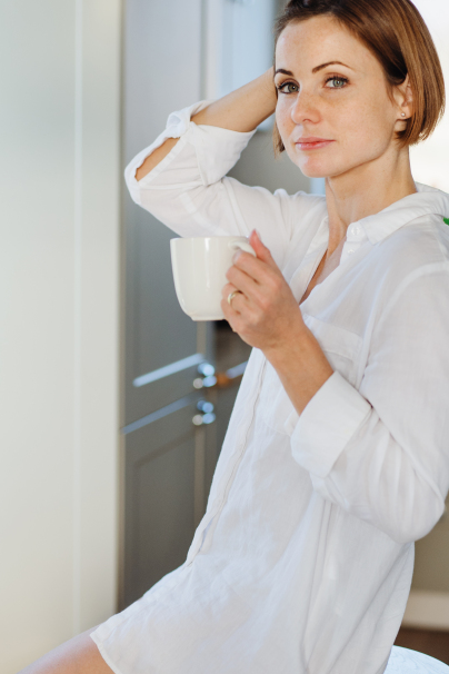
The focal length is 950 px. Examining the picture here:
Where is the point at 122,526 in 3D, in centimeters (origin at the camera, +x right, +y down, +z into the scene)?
(-19, 35, 180)

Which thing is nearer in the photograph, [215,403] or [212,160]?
[212,160]

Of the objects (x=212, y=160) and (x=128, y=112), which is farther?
(x=128, y=112)

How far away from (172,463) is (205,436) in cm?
19

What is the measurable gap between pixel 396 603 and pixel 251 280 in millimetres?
508

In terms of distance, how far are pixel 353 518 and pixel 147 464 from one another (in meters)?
0.84

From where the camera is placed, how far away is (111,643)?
115cm

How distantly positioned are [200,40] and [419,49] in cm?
107

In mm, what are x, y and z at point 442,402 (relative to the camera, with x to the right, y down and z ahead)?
(215, 64, 934)

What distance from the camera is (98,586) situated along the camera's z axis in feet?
5.93

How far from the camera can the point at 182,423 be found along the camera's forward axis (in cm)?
208

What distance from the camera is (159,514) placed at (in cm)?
199

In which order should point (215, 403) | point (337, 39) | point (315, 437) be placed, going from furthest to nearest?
point (215, 403) > point (337, 39) > point (315, 437)

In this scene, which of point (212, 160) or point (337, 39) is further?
point (212, 160)

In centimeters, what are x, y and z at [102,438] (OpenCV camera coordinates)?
(-22, 19, 177)

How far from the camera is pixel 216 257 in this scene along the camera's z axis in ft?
3.20

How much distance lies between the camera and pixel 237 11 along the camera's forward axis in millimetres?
2884

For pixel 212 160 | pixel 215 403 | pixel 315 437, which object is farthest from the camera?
pixel 215 403

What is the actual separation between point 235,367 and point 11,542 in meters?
0.84

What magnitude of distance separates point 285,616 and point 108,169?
3.00 feet

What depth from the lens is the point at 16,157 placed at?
175 cm

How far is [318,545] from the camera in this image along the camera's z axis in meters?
1.11

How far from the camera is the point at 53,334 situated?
177 centimetres
